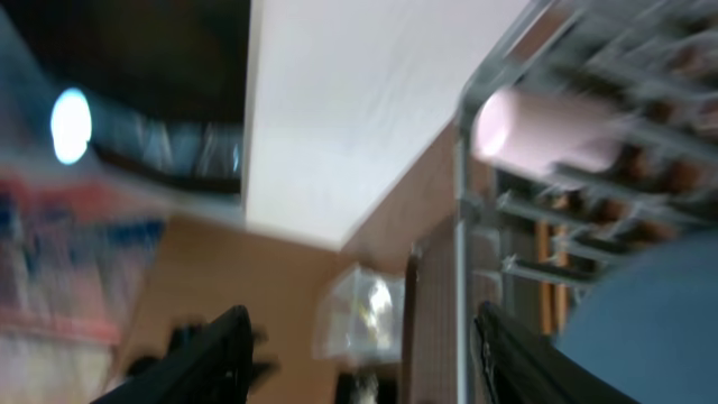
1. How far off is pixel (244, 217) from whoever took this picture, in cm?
around 125.5 cm
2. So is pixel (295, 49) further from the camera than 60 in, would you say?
no
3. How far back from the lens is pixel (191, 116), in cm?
around 86.0 cm
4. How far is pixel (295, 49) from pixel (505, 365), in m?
around 0.590 m
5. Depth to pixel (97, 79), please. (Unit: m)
around 0.818 m
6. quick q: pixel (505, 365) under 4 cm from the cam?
no
